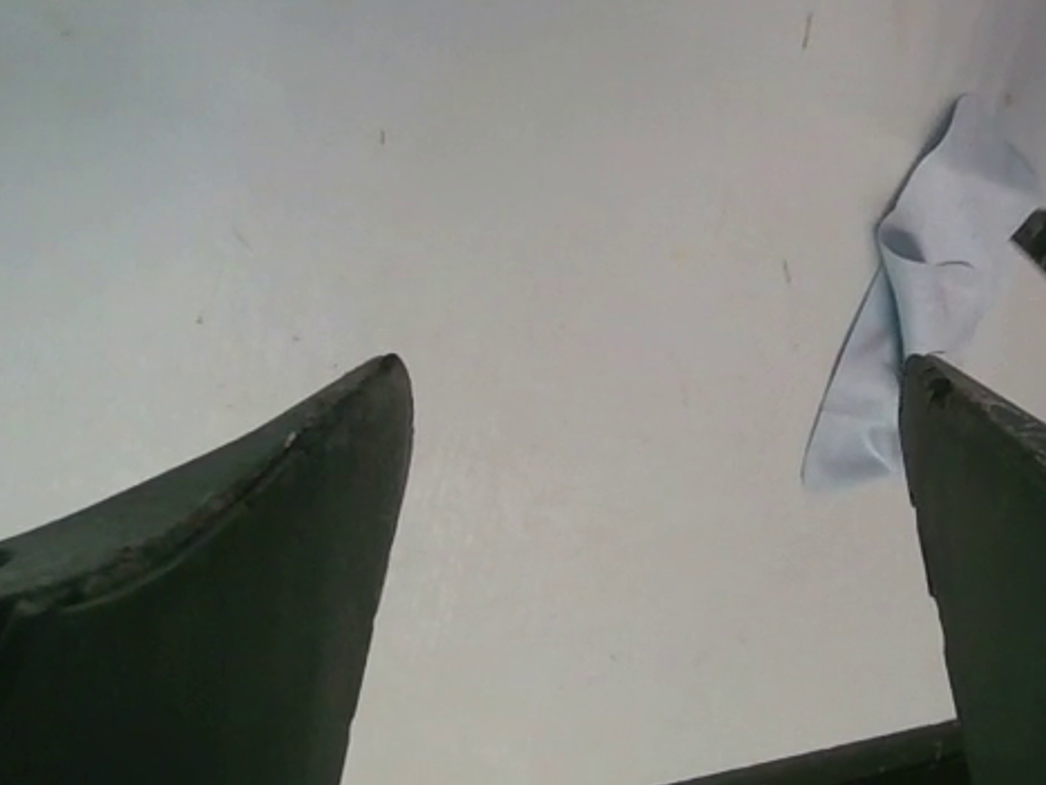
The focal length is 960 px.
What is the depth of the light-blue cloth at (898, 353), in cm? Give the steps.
Real size ~ 13.8 cm
Edge pixels: (844, 486), (995, 123)
Apparent size = sqrt((995 - 844)**2 + (486 - 123)**2) = 393 px
Distance from the camera = focal length * real size / apparent size = 960 * 13.8 / 393 = 33.7 cm
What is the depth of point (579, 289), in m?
0.245
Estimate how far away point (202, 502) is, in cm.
8.8
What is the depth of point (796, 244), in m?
0.290
